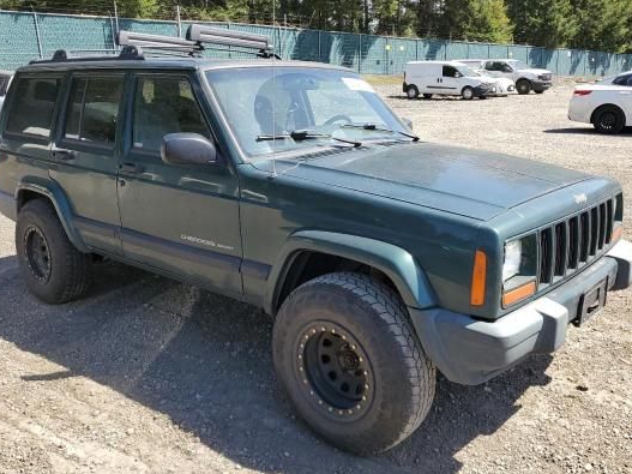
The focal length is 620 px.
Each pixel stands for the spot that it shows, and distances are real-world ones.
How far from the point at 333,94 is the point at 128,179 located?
1.48 metres

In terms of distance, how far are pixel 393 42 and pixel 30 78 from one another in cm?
3733

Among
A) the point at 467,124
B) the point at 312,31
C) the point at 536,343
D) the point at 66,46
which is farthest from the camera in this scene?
the point at 312,31

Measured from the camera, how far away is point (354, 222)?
2997 millimetres

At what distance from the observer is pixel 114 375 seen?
3.93 meters

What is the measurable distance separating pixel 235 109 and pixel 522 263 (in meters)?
1.82

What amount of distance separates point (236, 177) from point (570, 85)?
4385 cm

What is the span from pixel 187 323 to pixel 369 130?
194 centimetres

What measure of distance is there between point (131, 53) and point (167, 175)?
3.36 ft

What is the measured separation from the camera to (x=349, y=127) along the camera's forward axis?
408 centimetres

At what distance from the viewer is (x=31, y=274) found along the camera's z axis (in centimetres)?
502

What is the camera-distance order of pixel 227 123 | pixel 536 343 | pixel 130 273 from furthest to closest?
pixel 130 273 → pixel 227 123 → pixel 536 343

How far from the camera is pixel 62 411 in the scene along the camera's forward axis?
3531 millimetres

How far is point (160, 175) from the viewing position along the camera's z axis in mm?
3837

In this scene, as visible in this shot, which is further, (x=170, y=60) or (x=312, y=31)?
(x=312, y=31)

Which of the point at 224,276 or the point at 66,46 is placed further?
the point at 66,46

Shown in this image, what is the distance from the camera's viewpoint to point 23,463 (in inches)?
121

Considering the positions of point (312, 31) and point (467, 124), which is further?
point (312, 31)

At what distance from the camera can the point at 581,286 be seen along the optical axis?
3.17 m

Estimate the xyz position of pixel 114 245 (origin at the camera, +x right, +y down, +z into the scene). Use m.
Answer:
(-1.41, 0.06, 4.31)

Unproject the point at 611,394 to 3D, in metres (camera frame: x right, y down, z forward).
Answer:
(1.73, 0.92, 3.64)

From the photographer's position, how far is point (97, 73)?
14.2 feet

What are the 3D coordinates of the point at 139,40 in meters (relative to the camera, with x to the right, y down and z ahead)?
(-1.38, -1.54, 4.80)
